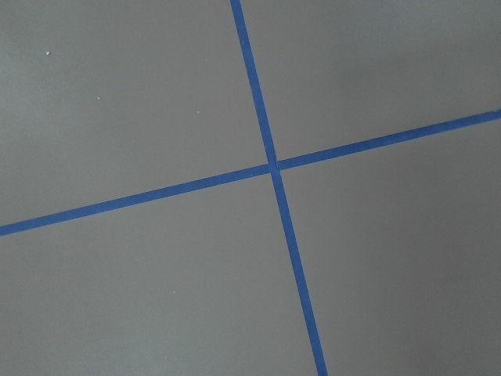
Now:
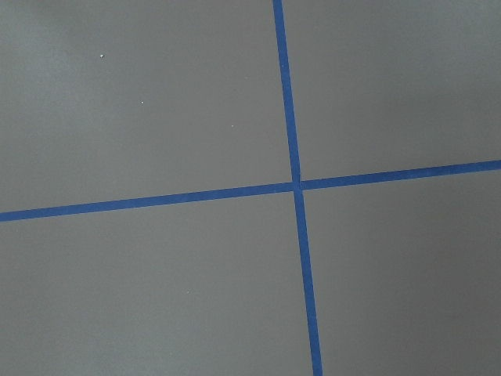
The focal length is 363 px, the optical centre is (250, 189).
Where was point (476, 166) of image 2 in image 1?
[452, 124]
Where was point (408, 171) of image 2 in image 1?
[384, 137]
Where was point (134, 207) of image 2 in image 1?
[105, 210]
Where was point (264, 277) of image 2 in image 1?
[252, 265]
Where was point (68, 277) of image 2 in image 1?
[45, 294]
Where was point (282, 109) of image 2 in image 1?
[248, 88]
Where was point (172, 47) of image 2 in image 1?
[123, 35]
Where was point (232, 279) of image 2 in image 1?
[219, 272]
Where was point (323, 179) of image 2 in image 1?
[300, 157]
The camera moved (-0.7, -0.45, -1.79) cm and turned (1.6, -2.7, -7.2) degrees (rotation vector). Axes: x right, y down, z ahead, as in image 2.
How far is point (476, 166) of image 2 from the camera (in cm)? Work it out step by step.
Same point in image 1: (452, 124)
Lens distortion: small
Corrected for the turn = (452, 124) rotated by (-1.6, 2.7, 7.2) degrees = (480, 160)
Parallax in y = 160 − 166 = -6 px, too small to triangulate
Depth by eye ≈ 38.2 cm
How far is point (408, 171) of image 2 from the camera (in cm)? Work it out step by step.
Same point in image 1: (384, 137)
Lens distortion: small
Corrected for the turn = (384, 137) rotated by (-1.6, 2.7, 7.2) degrees = (408, 165)
Parallax in y = 165 − 171 = -6 px, too small to triangulate
Depth by eye ≈ 38.6 cm
